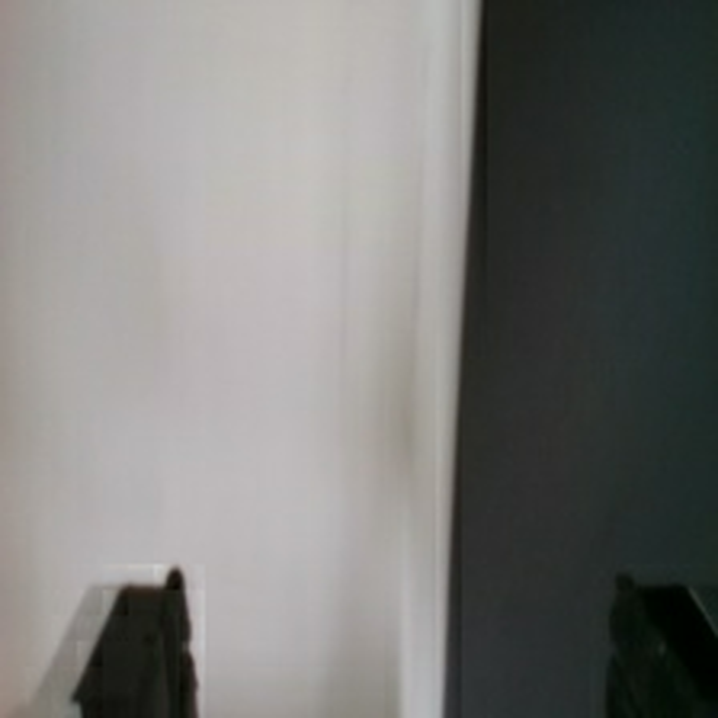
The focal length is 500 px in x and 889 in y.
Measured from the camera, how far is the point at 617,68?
0.619ft

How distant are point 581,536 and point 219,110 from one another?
0.179 m

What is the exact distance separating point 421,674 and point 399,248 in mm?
111

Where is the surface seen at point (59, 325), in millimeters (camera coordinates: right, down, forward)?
(-117, -6, 196)

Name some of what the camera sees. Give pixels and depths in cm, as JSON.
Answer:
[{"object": "housing", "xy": [225, 322], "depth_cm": 19.9}, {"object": "black table", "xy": [594, 322], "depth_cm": 20.5}]

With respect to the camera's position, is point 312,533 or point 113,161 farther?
point 312,533

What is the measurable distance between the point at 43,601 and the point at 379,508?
0.475 ft

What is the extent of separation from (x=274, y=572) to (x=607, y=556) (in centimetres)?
14.6

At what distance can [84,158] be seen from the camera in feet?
0.611

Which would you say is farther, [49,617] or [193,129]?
[49,617]

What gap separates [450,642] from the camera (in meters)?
0.228

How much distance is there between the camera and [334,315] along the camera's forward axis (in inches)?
7.87

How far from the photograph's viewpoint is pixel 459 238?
19.7 centimetres

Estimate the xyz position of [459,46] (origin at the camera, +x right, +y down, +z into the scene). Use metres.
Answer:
(0.035, -0.063, 0.185)

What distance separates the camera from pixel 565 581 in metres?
0.225

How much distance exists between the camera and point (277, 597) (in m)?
0.221

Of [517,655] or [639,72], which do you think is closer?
[639,72]

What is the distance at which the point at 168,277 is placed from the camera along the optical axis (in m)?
0.195
